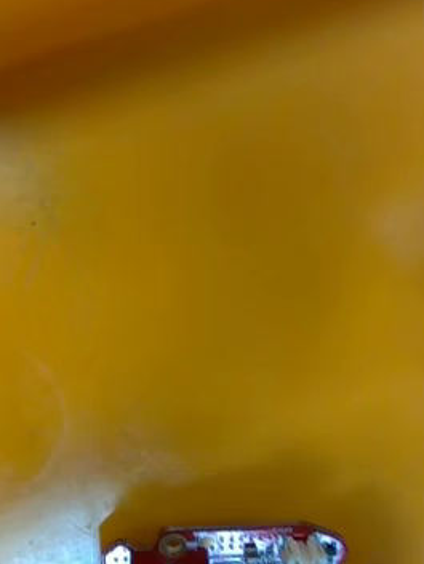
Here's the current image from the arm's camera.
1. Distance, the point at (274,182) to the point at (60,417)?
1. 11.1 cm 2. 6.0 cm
2
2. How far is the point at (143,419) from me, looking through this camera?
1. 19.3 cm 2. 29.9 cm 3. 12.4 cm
3
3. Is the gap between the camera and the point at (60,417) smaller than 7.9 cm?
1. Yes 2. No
2
